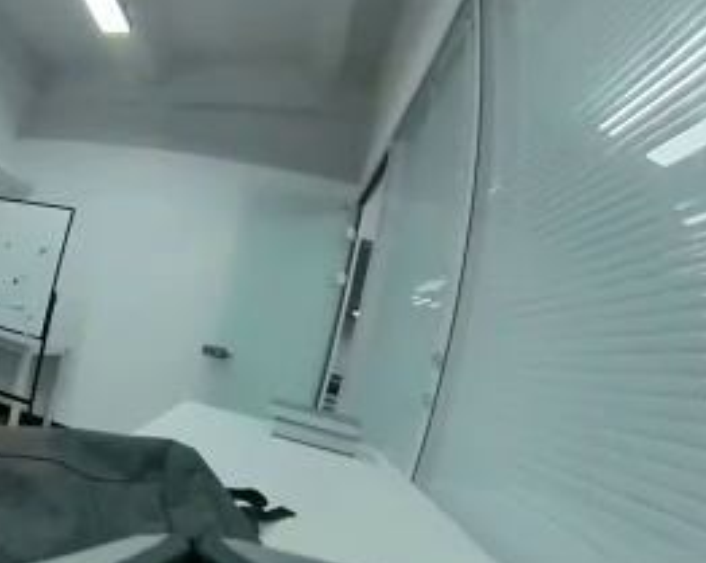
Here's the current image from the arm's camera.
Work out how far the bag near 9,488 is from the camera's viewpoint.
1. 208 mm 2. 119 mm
1. 208 mm
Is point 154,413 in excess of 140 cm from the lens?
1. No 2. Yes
2. Yes
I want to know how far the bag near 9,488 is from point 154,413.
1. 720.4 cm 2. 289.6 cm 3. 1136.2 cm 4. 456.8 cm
2. 289.6 cm
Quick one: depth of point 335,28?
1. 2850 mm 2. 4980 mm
1. 2850 mm
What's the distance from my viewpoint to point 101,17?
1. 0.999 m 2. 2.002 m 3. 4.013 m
2. 2.002 m
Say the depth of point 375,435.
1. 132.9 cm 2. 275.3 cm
1. 132.9 cm
